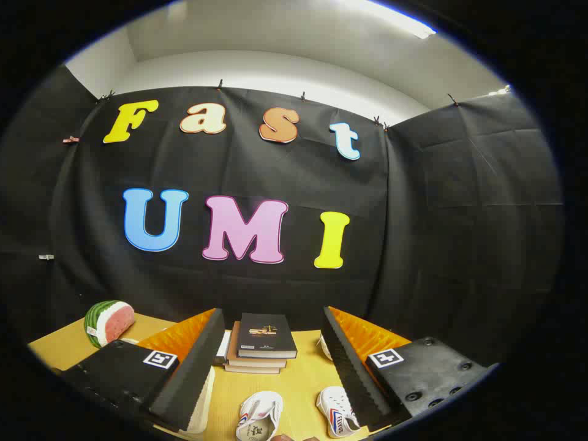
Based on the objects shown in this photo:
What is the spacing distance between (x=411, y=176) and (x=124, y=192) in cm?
161.1

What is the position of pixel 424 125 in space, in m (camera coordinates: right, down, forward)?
(0.889, -0.736, 0.986)

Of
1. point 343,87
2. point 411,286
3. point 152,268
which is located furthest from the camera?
point 343,87

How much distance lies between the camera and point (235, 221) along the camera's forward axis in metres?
0.849

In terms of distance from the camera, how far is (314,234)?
95.2cm

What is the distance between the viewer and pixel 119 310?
1.432ft

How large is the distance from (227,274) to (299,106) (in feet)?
3.610

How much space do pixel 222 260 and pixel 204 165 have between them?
504mm

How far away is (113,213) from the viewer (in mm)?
677

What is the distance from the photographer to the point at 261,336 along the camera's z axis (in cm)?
49.8

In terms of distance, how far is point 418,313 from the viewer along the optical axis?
84.7cm

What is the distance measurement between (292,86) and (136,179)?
3.640ft

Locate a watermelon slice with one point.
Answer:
(109, 321)

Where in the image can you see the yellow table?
[302,380]

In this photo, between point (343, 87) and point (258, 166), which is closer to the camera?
point (258, 166)

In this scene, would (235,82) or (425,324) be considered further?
(235,82)

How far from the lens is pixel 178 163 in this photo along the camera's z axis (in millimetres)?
793

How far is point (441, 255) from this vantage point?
84.5cm

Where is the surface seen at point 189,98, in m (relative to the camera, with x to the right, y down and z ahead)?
(-0.559, -0.801, 0.809)
